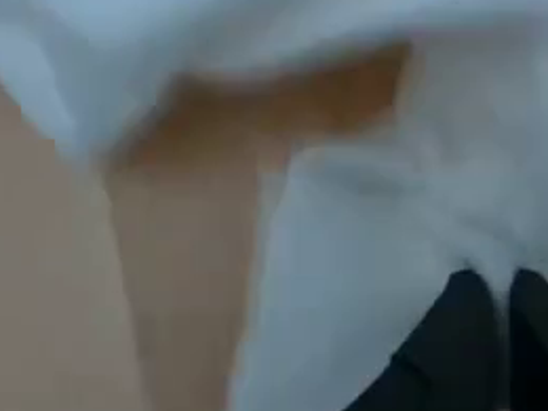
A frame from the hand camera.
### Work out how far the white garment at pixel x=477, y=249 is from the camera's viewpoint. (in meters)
0.113 m.

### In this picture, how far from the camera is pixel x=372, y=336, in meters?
0.119 m.

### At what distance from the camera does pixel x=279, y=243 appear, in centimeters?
12.8 cm.

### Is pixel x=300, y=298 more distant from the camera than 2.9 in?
Yes.

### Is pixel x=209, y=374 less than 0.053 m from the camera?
No.

